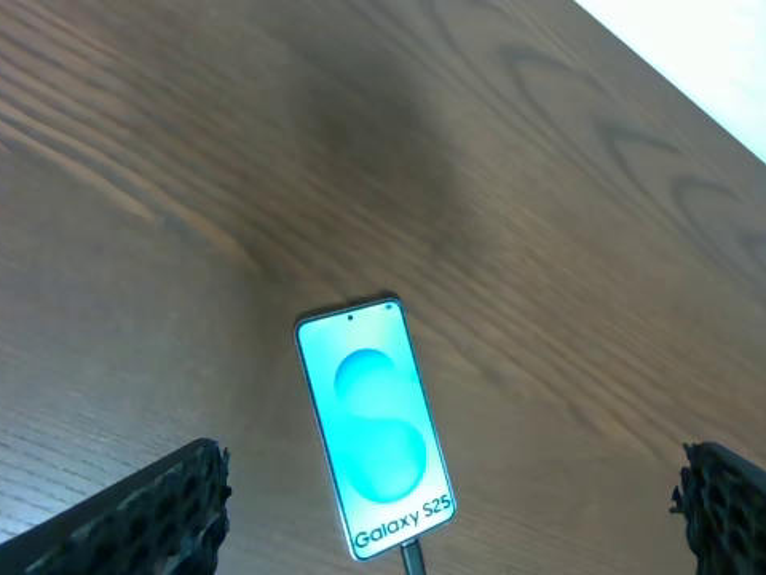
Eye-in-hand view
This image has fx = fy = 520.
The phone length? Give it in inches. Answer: 5.8
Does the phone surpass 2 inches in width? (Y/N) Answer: Y.
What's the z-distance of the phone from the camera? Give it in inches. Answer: 12.4
